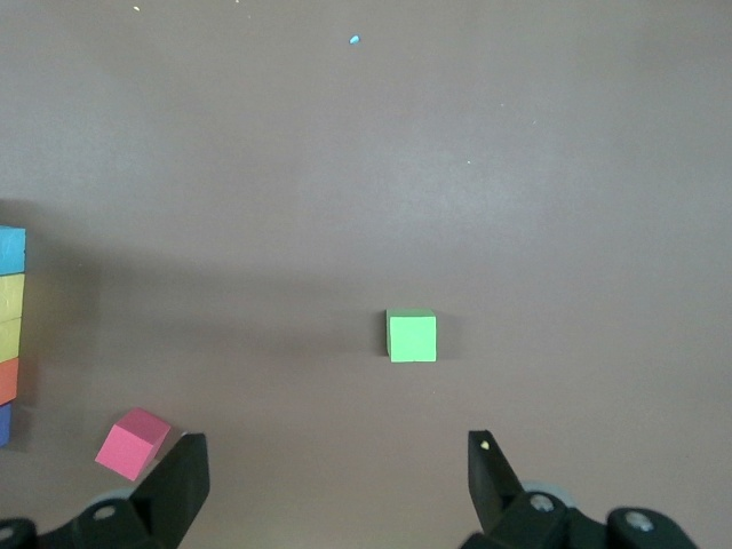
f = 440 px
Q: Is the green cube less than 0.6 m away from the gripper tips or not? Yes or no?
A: Yes.
